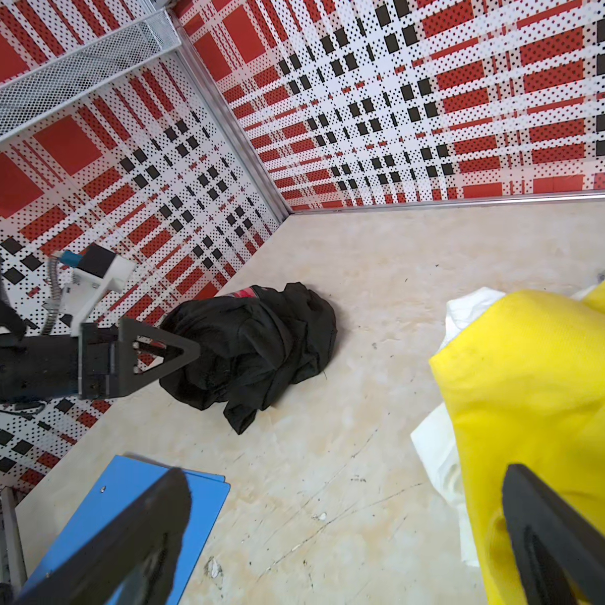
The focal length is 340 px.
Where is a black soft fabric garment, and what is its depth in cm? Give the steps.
Position in the image: (264, 339)
Edge pixels: (209, 299), (282, 392)
Apparent span = sqrt((282 - 209)^2 + (392 - 299)^2) = 118 px
True span: about 15.1 cm
Depth = focal length * true span / apparent span = 340 * 15.1 / 118 = 43.5 cm
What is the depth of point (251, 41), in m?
0.615
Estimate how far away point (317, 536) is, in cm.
30.7
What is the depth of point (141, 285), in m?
0.703
